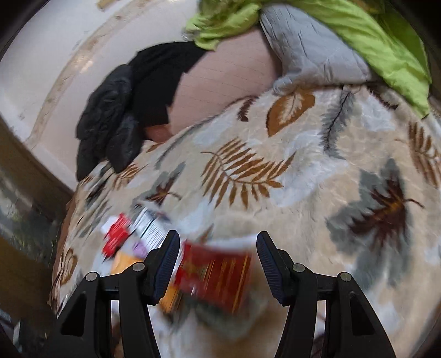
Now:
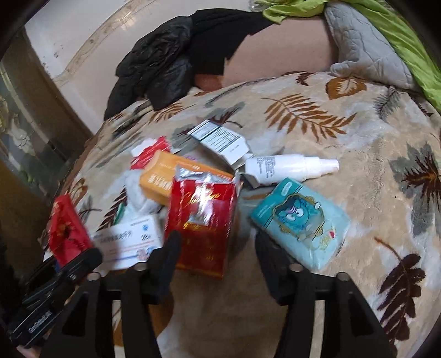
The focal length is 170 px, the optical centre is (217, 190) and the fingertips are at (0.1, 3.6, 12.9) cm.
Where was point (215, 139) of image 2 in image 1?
[149, 238]
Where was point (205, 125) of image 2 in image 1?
[143, 216]
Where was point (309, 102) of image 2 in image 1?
[244, 150]
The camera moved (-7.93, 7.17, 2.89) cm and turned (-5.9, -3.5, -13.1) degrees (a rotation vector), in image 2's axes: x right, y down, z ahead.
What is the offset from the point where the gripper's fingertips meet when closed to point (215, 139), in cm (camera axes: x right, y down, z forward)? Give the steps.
Same point in image 1: (149, 238)
Lens distortion: small
Without the rotation = (149, 238) rotated by (5.9, 3.5, 13.1) degrees = (155, 204)
Parallax in y = 204 - 139 = 65 px
Pixels from centre = 204 - 190 = 14 px
Depth = (focal length * move down - pixels from centre * move ahead) / parallax = (170 * 7.17 - 14 * 2.89) / 65 = (1218.9 - 40.46) / 65 = 1178.44 / 65 = 18.1 cm
Right of the camera = (x - centre x) * depth / focal length = (215 - 217) * 18.1 / 170 = -0.2 cm
Down from the camera = (y - centre y) * depth / focal length = (139 - 190) * 18.1 / 170 = -5.4 cm
Offset = (right, down, depth) - fingertips = (-0.2, -5.4, 18.1) - (0.1, 3.6, 12.9) = (-0.3, -9.0, 5.2) cm
Between the fingers? no
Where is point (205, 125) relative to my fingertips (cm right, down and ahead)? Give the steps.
Same point in image 1: (143, 216)
Lens distortion: too large to triangulate
Estimated depth ~ 20.9 cm
Right of the camera ~ -1.6 cm
Down from the camera ~ -8.5 cm
Offset = (right, down, depth) - fingertips = (-1.6, -8.5, 20.9) - (0.1, 3.6, 12.9) = (-1.7, -12.1, 8.0) cm
Between the fingers? no
